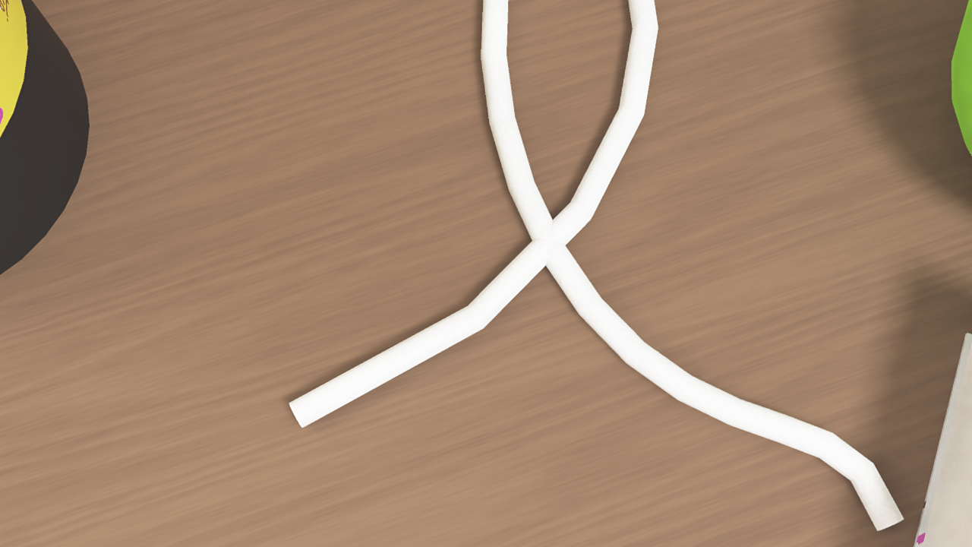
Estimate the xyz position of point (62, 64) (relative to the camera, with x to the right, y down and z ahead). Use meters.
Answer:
(-0.101, -0.050, 0.267)

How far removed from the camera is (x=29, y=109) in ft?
0.804

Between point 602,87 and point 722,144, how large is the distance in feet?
0.109

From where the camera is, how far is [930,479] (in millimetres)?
255

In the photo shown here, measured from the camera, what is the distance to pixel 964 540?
228mm

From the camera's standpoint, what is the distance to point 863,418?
0.851 feet

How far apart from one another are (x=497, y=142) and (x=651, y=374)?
0.222 ft

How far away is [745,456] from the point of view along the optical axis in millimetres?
257

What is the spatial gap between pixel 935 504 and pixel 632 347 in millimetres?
75

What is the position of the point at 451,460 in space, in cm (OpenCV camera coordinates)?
(-0.8, 4.3, 25.7)

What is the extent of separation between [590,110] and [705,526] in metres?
0.105

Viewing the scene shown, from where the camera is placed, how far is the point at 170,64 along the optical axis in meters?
0.286

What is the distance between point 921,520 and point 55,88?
0.720 ft

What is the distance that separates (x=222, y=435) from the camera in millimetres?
258

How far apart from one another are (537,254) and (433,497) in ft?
0.200

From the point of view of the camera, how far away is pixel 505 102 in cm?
27.6

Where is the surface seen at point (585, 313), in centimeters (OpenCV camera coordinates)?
(2.3, 0.9, 26.1)

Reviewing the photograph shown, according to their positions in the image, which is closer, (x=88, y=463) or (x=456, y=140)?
(x=88, y=463)

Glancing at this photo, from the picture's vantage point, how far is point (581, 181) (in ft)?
0.891
